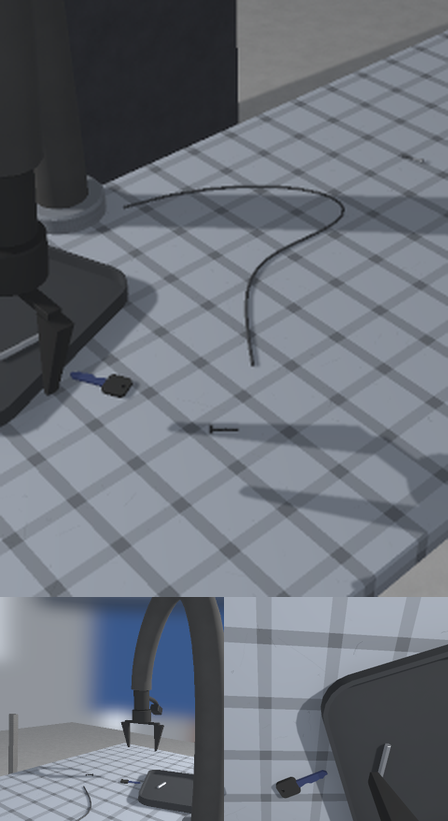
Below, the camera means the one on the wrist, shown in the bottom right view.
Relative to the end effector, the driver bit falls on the right.
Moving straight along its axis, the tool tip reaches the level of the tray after 0.078 metres.
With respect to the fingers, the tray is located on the right.
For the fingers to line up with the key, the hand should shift 0.004 metres to the left.
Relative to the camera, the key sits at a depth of 0.225 metres.
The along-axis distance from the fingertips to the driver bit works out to 0.069 metres.
